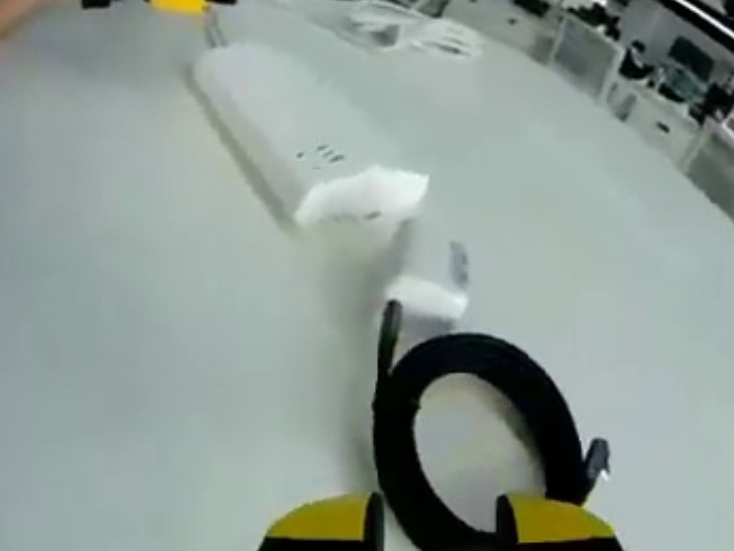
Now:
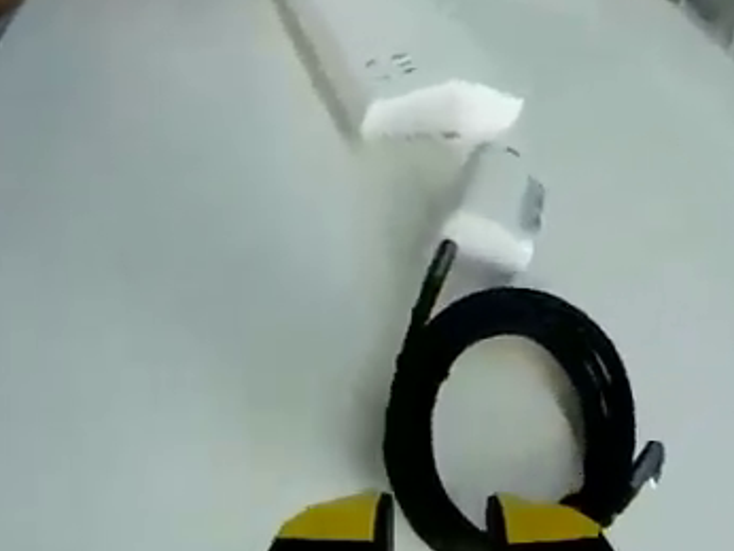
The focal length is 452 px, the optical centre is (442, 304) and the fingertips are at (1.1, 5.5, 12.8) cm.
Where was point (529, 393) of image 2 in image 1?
[482, 419]
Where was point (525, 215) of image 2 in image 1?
[454, 272]
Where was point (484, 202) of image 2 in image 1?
[420, 265]
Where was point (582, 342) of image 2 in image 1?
[520, 372]
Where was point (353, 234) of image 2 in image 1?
[302, 306]
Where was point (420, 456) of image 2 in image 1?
[412, 473]
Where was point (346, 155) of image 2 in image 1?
[283, 239]
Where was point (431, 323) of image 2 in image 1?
[394, 371]
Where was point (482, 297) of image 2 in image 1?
[431, 345]
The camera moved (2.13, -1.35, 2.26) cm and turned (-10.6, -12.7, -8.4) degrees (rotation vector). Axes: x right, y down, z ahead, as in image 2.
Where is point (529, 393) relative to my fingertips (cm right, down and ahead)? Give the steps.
Match in image 1: (482, 419)
Lens distortion: small
With the camera's turn undone = (482, 419) rotated by (10.6, 12.7, 8.4) degrees = (572, 348)
Parallax in y = 348 - 393 = -45 px
Pixels from centre = 348 - 304 = 44 px
Depth = (focal length * move down - pixels from centre * move ahead) / parallax = (452 * (-1.35) - 44 * 2.26) / (-45) = (-610.2 - 99.44) / (-45) = -709.64 / (-45) = 15.8 cm
Right of the camera = (x - centre x) * depth / focal length = (529 - 442) * 15.8 / 452 = 3.0 cm
Down from the camera = (y - centre y) * depth / focal length = (393 - 304) * 15.8 / 452 = 3.1 cm
Offset = (right, down, depth) - fingertips = (3.0, 3.1, 15.8) - (1.1, 5.5, 12.8) = (1.9, -2.4, 3.0) cm
Between the fingers? no
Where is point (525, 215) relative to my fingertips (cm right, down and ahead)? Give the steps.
Match in image 1: (454, 272)
Lens distortion: small
With the camera's turn undone = (454, 272) rotated by (10.6, 12.7, 8.4) degrees = (570, 193)
Parallax in x = 570 - 525 = 45 px
Pixels from centre = 570 - 442 = 128 px
Depth = (focal length * move right - pixels from centre * move ahead) / parallax = (452 * 2.13 - 128 * 2.26) / 45 = (962.76 - 289.28) / 45 = 673.48 / 45 = 15.0 cm
Right of the camera: about 2.8 cm
Down from the camera: about -3.1 cm
Offset = (right, down, depth) - fingertips = (2.8, -3.1, 15.0) - (1.1, 5.5, 12.8) = (1.7, -8.6, 2.2) cm
Between the fingers? no
